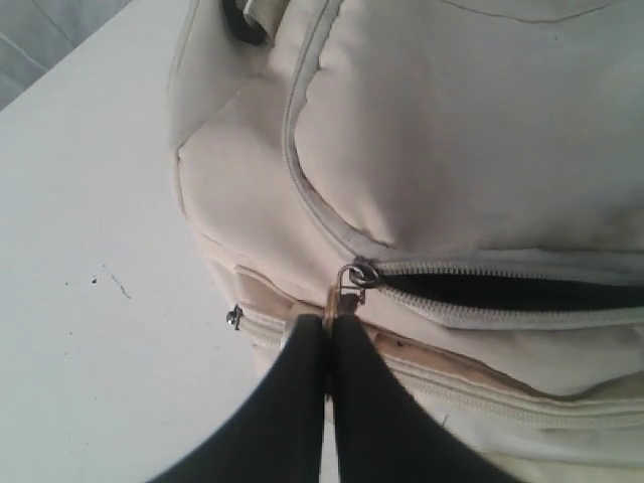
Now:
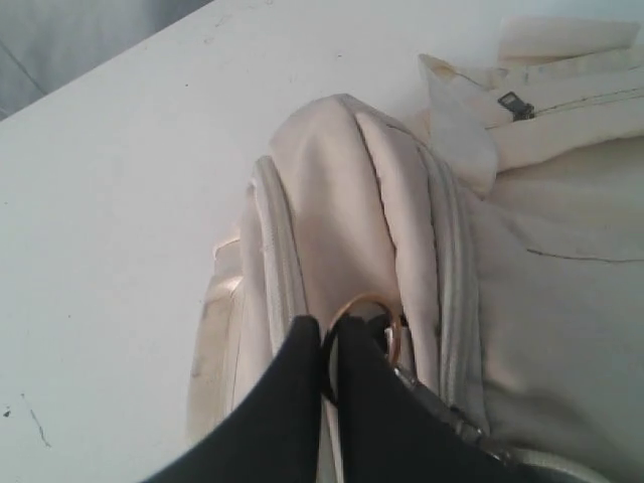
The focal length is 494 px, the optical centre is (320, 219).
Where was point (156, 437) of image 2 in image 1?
[199, 284]
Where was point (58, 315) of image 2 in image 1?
[109, 211]
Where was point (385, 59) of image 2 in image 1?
out of view
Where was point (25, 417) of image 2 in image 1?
[96, 287]
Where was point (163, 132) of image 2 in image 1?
[169, 58]
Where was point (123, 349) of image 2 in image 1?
[163, 227]
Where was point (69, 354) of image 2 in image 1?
[123, 238]
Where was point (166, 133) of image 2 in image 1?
[172, 59]
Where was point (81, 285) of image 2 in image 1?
[123, 186]
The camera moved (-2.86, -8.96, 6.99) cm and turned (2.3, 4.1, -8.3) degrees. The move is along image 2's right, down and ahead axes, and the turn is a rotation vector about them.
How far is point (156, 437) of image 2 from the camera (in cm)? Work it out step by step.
Match in image 1: (199, 284)
Lens distortion: small
Corrected for the turn = (199, 284) rotated by (-2.3, -4.1, 8.3) degrees = (150, 285)
Shift in y = 285 − 437 = -152 px
Pixels from centre = 285 − 219 = 66 px
Depth = (focal length × move down − pixels from centre × move ahead) / shift = (494 × (-8.96) − 66 × 6.99) / (-152) = (-4426.24 − 461.34) / (-152) = -4887.58 / (-152) = 32.2 cm
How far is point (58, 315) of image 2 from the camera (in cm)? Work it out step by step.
Match in image 1: (109, 211)
Lens distortion: small
Corrected for the turn = (109, 211) rotated by (-2.3, -4.1, 8.3) degrees = (68, 197)
Shift in y = 197 − 315 = -118 px
Pixels from centre = 197 − 219 = -22 px
Depth = (focal length × move down − pixels from centre × move ahead) / shift = (494 × (-8.96) − (-22) × 6.99) / (-118) = (-4426.24 − (-153.78)) / (-118) = -4272.46 / (-118) = 36.2 cm
